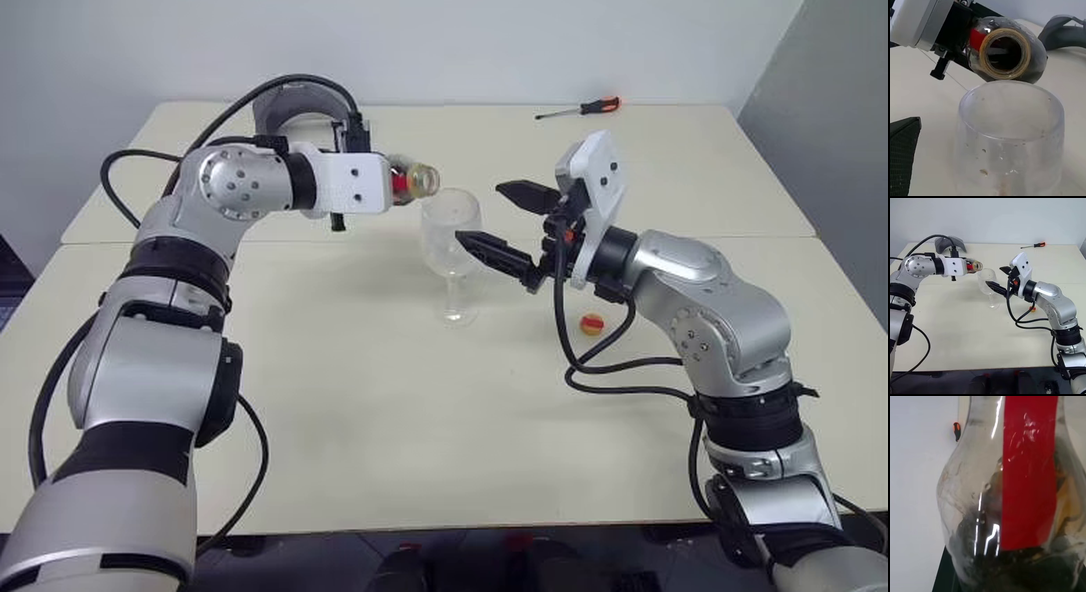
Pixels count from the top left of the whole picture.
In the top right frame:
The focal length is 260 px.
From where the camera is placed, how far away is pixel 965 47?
201mm

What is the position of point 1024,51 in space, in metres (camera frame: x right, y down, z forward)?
(0.023, -0.029, 0.166)

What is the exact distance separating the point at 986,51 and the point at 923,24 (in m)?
0.045

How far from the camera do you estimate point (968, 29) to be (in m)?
0.198

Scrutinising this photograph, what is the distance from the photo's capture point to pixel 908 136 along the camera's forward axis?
8.6cm

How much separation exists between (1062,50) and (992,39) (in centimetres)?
51.4

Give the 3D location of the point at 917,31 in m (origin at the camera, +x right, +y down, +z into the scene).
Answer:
(-0.046, -0.043, 0.165)

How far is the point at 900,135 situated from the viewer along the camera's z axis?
0.080 m

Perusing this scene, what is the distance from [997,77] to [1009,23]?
0.037m

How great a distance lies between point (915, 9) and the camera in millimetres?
158

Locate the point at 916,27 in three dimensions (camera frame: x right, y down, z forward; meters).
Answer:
(-0.046, -0.045, 0.163)

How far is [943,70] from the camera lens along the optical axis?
0.228 meters

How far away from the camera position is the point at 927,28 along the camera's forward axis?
16.7 cm

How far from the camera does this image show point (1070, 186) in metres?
0.306

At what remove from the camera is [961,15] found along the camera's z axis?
0.627ft
